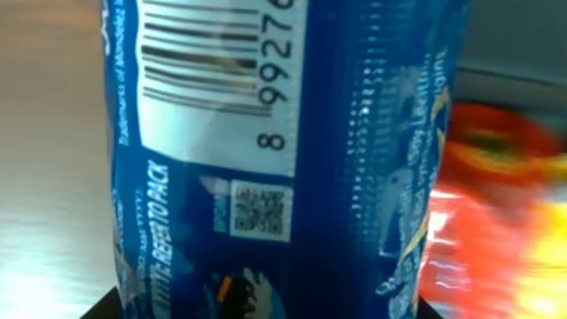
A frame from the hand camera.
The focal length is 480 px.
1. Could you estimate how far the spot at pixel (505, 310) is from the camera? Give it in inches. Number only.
8.8
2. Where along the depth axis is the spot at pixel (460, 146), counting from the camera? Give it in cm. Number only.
22.3
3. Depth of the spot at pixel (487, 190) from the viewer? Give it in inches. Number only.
8.5
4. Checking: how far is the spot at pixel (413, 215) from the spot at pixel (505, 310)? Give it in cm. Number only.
19.2
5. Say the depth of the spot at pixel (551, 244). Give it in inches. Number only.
9.1
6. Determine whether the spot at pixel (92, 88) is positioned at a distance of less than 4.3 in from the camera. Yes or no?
no
